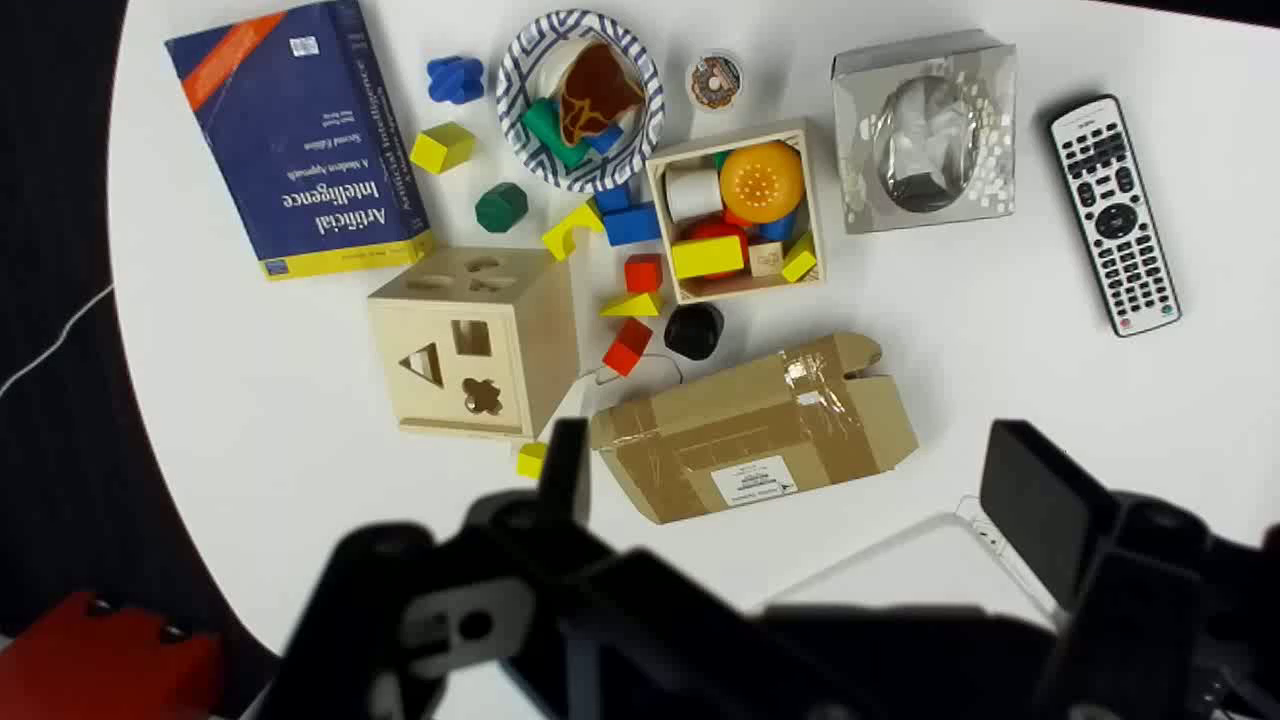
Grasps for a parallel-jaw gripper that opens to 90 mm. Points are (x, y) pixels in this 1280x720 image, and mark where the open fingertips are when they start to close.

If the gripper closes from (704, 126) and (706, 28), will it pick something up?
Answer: No

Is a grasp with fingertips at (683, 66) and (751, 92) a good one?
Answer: Yes

